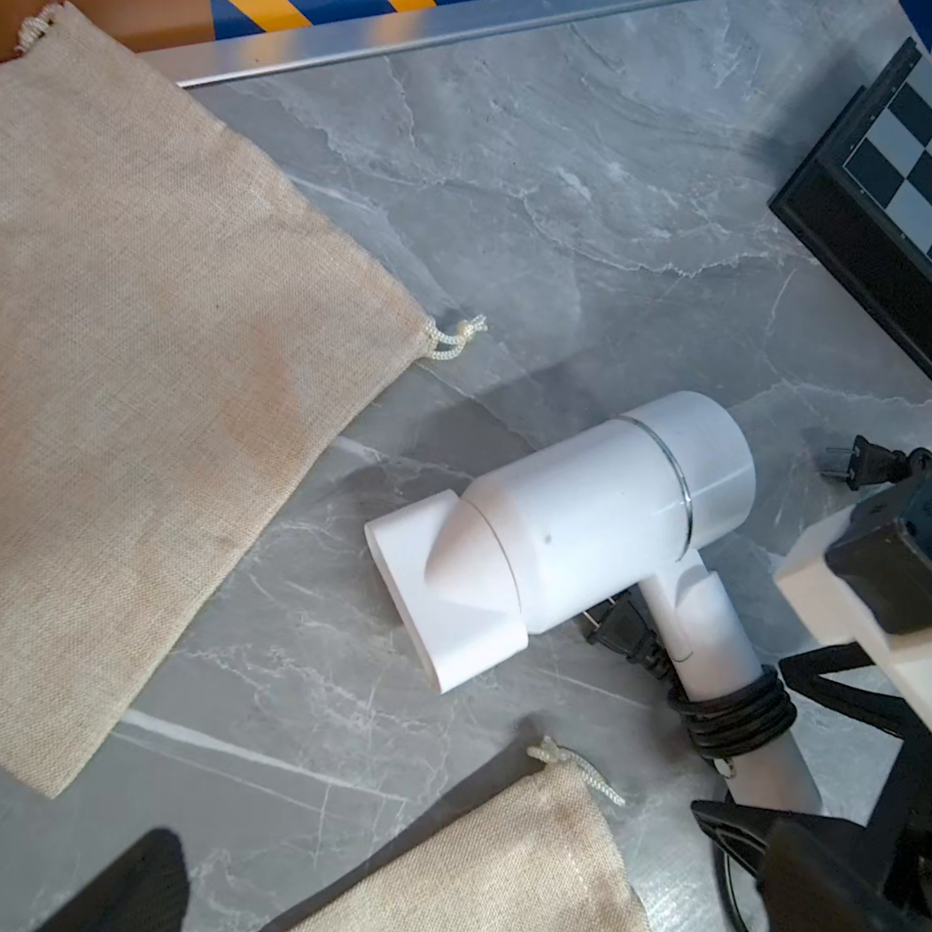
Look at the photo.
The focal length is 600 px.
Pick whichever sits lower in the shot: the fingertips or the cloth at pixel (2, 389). The fingertips.
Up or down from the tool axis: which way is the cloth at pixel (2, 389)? up
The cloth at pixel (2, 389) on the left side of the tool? Yes.
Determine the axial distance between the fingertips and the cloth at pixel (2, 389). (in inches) 6.5
